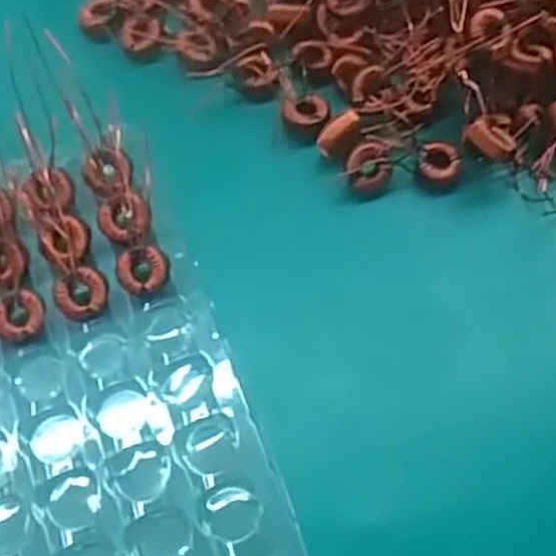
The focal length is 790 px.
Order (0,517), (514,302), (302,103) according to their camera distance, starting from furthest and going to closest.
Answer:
1. (302,103)
2. (514,302)
3. (0,517)

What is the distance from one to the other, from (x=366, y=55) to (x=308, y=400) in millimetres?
201

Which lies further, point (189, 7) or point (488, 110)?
point (189, 7)

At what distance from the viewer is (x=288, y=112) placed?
45.9cm

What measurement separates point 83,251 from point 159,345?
0.218 feet

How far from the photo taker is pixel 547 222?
0.427 m

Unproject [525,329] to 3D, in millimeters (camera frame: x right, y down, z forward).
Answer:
(129, 27, 406)

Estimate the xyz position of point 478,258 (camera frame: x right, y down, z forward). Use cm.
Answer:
(10.8, -1.0, 42.3)

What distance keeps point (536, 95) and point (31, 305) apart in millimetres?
298

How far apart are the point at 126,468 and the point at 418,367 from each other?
0.505ft

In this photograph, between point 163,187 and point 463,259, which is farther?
point 163,187

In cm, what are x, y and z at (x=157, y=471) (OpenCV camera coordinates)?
(-5.8, 9.3, 37.7)

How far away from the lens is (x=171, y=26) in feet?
1.657

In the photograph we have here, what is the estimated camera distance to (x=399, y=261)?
430 millimetres

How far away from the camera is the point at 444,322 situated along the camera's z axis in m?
0.408

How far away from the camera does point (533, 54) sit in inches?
17.00

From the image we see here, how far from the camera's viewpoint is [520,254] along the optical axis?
420mm

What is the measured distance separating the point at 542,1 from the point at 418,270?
0.154m

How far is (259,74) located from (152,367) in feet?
0.614

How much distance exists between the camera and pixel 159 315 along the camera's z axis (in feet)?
1.353

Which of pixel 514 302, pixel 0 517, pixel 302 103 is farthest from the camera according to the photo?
pixel 302 103

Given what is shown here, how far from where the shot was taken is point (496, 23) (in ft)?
1.378

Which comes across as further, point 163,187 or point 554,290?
point 163,187
